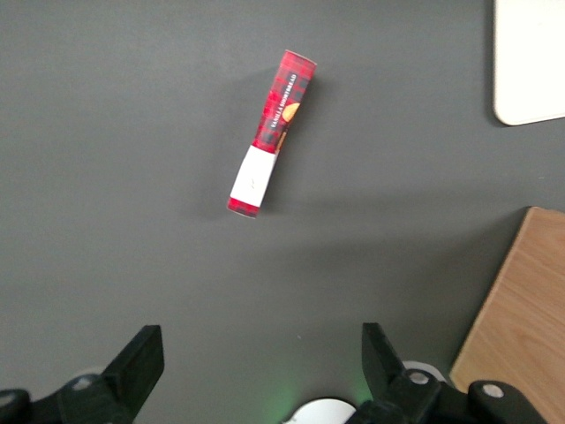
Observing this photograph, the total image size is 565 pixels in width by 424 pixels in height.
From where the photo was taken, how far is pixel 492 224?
568mm

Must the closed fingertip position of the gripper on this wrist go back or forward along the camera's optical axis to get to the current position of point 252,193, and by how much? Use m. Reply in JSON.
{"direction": "forward", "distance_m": 0.285}

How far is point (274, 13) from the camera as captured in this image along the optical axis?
0.478 metres

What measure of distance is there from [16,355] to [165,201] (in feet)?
1.344

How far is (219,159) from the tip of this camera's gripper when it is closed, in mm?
404

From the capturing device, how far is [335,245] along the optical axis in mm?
572

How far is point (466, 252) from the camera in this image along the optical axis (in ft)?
1.903

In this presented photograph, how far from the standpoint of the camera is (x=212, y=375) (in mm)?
637

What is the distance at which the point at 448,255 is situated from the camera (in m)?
0.581

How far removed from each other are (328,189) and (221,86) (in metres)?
0.226

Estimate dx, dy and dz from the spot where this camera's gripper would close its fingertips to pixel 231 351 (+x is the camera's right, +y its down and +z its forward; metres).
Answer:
(-0.085, 0.193, 0.459)

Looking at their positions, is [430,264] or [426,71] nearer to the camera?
[426,71]

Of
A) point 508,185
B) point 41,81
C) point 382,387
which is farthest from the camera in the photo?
point 508,185

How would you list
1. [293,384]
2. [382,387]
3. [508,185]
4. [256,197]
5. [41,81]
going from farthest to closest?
[293,384] > [508,185] > [41,81] > [256,197] > [382,387]

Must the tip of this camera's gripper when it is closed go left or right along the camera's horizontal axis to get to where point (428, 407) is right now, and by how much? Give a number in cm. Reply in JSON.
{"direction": "right", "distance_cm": 5.1}

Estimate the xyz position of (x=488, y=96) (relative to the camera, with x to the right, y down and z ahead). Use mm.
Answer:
(307, -181, 513)

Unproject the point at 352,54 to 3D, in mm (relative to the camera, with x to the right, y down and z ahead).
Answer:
(98, -235, 494)

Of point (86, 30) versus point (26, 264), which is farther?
point (26, 264)

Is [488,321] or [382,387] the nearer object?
[382,387]

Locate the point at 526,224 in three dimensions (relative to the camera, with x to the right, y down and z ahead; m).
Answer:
(0.396, 0.013, 0.557)

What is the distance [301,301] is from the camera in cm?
59.9

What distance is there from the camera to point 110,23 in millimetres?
477

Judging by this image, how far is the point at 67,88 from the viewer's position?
0.499 metres

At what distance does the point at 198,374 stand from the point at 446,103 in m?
0.628

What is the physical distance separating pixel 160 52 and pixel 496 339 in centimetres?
67.9

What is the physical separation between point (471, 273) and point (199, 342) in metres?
0.495

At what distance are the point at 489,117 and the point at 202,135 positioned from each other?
1.443ft
